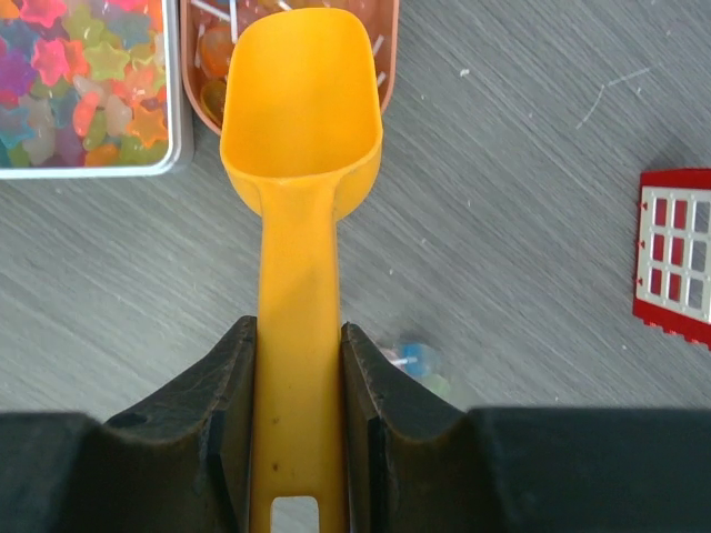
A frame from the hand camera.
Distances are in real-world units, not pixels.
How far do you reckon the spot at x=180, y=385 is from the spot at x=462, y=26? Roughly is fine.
Approximately 268 mm.

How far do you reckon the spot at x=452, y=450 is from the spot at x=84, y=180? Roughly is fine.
Approximately 276 mm.

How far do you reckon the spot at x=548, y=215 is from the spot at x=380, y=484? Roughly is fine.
Approximately 288 mm.

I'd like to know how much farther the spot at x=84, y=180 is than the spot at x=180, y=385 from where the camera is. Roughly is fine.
Approximately 168 mm.

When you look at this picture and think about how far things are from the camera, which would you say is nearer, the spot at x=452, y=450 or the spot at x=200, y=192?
The spot at x=452, y=450.

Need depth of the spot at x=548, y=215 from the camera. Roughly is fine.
Approximately 317 mm.

